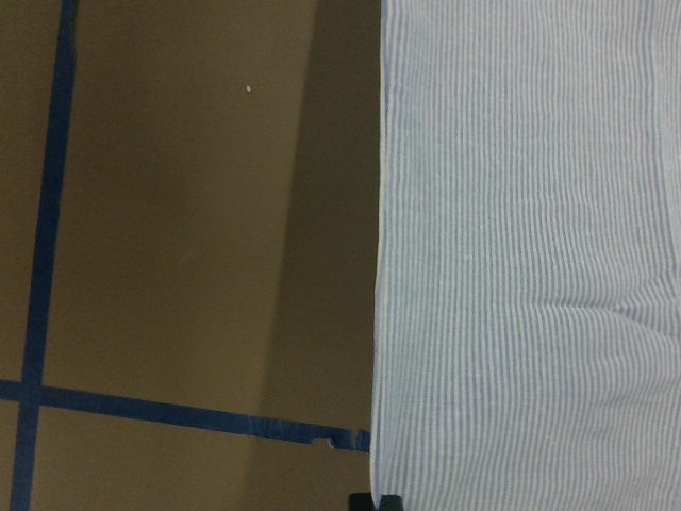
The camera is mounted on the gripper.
Q1. Measure the straight-line distance from the point at (196,149) to the point at (641,372). Measure in inches. Tell me briefly.
A1. Straight line: 8.9 inches.

Q2. What's the distance from my viewpoint to the point at (546,485) in inches? Tell me briefly.
A2. Maybe 8.5 inches.

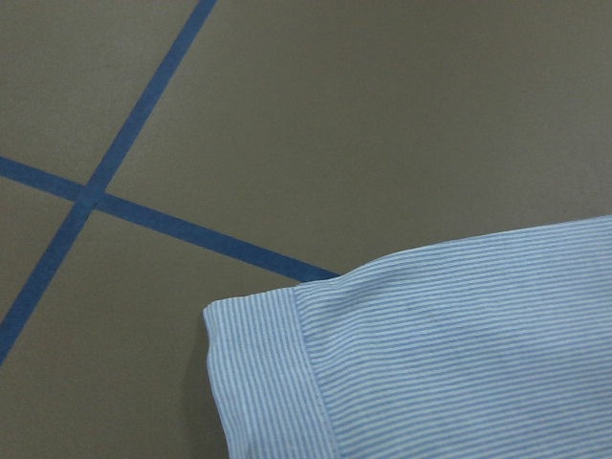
Q3. Measure the straight-line distance from the point at (488,305) to the point at (372,157). Measure in inches. Tell me briefly.
A3. Straight line: 3.8 inches.

Q4. What's the distance from my viewpoint to the point at (265,106) in inches? Tell me briefly.
A4. Maybe 9.8 inches.

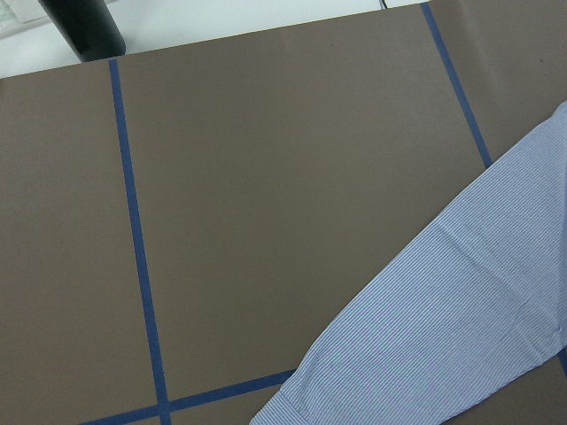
Q5. Measure the straight-line distance from the point at (480,166) to the point at (92,208). Measure in inches. Tell me briefly.
A5. Straight line: 17.1 inches.

Q6. What's the distance from my viewpoint to the point at (523,206) in inches? Tell me briefly.
A6. Maybe 18.1 inches.

